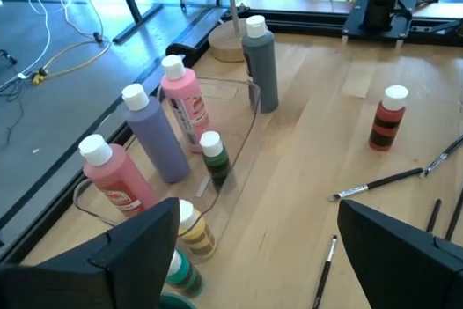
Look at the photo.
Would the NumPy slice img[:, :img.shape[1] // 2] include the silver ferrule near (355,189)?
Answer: No
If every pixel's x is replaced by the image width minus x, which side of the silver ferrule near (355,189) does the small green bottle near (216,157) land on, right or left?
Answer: Right
